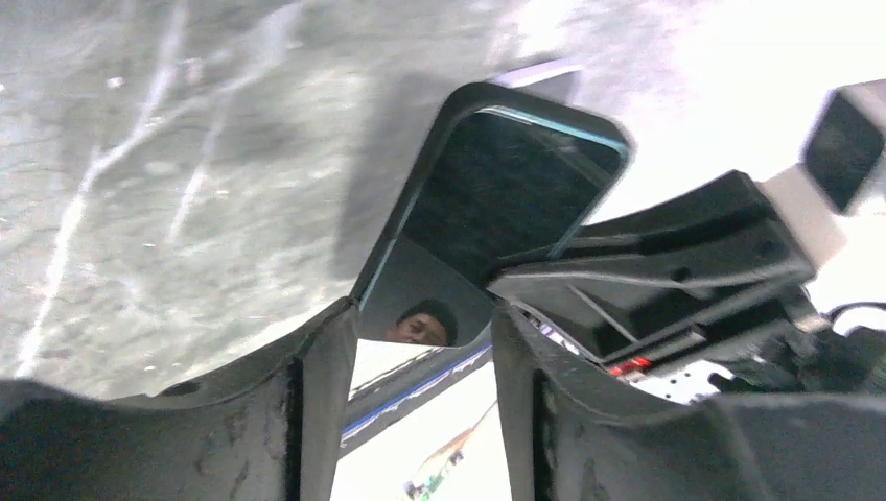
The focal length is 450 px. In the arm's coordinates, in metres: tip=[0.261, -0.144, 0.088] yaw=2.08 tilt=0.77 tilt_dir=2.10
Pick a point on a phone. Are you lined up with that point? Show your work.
Phone: pixel (502, 188)
Where the gripper would land, going straight down: (298, 190)
Gap right in the picture ≈ 0.048 m
Gap up in the picture ≈ 0.016 m
Picture right, in the arm's axes = (cos(yaw), sin(yaw)) = (cos(2.08), sin(2.08)) = (-0.487, 0.873)
Picture up, in the arm's axes = (-sin(yaw), cos(yaw)) = (-0.873, -0.487)
Move = gap right * picture right + gap up * picture up = 0.048 * (-0.487, 0.873) + 0.016 * (-0.873, -0.487) = (-0.037, 0.034) m
Target = tip + move = (0.261, -0.144) + (-0.037, 0.034) = (0.224, -0.110) m
Length of the move = sqrt((-0.037)^2 + 0.034^2) = 0.050 m
Lined up (within 0.02 m)? 0.050 >= 0.02, so no
